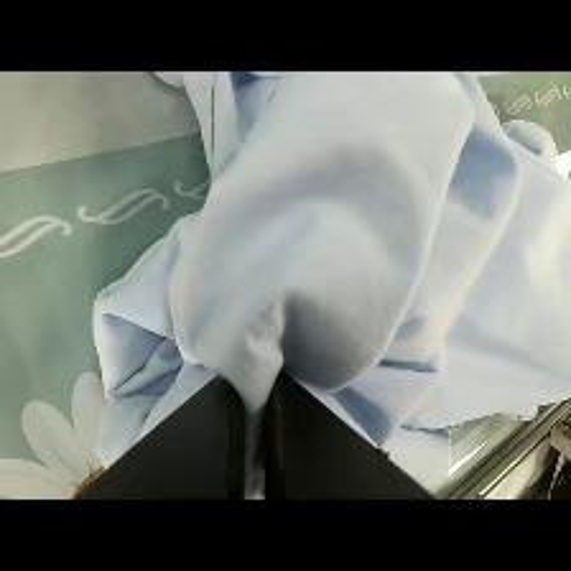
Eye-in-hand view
Let me know the depth of the point at (39, 256). I need it in m.
Answer:
About 0.184 metres.
Estimate depth: the point at (75, 154). I need it in m.
Answer:
That's 0.180 metres.
Report the depth value at the point at (528, 470). I need it in m.
Answer:
That's 0.588 metres.
Give me the depth of the point at (477, 472). I need it in m.
Answer:
Looks like 0.507 metres.
0.2 metres — is the point at (511, 447) closer than that to the camera? Reply YES or NO.
Answer:
NO.
0.1 metres — is the point at (182, 212) closer than that to the camera? Reply YES or NO.
Answer:
NO.
